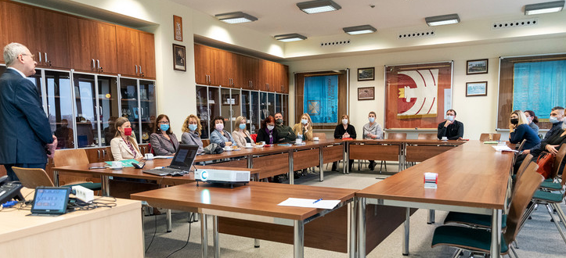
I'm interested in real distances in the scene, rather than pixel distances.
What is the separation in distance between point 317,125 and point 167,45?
16.9 feet

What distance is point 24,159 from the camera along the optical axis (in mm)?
2681

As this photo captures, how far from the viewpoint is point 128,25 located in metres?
6.12

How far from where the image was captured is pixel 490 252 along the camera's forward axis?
171 cm

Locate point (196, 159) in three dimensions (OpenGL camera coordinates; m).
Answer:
(-0.95, -0.34, -3.84)

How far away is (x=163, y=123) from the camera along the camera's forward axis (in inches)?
191

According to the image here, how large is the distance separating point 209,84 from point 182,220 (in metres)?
3.83

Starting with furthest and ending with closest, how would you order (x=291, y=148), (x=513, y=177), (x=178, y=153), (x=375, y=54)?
(x=375, y=54), (x=291, y=148), (x=513, y=177), (x=178, y=153)

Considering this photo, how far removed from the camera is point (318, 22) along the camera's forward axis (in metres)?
7.74

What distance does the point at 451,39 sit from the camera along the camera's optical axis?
311 inches

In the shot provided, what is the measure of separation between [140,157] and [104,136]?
1.38 metres

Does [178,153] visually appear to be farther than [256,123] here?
No

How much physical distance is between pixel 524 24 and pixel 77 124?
8.57 metres

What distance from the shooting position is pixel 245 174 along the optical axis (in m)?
2.26

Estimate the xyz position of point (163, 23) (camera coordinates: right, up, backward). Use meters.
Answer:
(-2.09, 1.85, -6.06)

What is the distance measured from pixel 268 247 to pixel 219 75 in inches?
201

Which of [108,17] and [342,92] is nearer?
[108,17]

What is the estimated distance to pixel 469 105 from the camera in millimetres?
8312

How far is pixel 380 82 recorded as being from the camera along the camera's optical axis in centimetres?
925

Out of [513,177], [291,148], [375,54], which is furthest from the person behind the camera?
[375,54]

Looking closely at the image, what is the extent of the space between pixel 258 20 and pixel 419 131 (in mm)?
4894

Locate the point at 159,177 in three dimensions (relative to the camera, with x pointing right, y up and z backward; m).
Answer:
(-1.03, -0.40, -2.88)

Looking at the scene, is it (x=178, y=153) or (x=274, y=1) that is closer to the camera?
(x=178, y=153)
